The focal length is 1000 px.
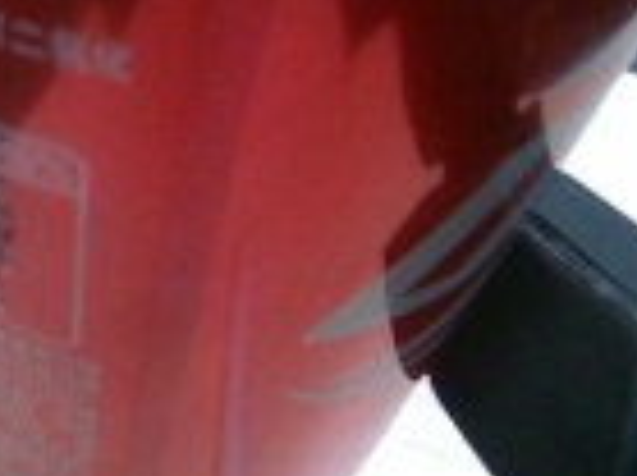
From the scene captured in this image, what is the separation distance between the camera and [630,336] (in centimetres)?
7.9

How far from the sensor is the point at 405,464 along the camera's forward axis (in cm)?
26.0

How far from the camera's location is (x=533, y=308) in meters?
0.089

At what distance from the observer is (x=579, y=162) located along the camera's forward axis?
13.11 inches

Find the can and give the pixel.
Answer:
(190,144)

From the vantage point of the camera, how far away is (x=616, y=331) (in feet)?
0.264

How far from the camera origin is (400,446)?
0.864 feet
